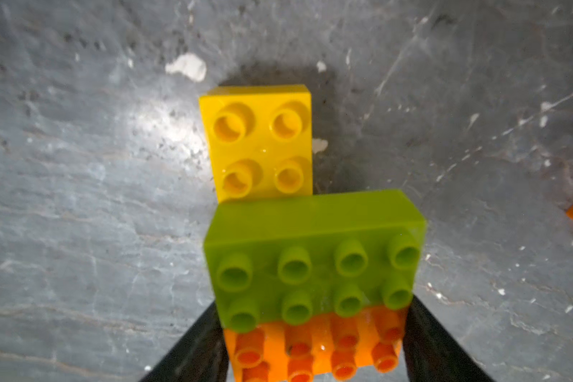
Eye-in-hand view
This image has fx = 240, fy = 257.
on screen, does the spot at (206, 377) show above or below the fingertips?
Below.
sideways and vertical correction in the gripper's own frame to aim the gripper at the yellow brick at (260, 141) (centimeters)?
Left 1.9 cm; up 6.1 cm.
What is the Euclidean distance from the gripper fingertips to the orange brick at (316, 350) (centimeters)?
1.4 cm.
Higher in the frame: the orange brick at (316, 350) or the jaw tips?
The jaw tips.
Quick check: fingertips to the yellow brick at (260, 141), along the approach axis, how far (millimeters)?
7 mm.
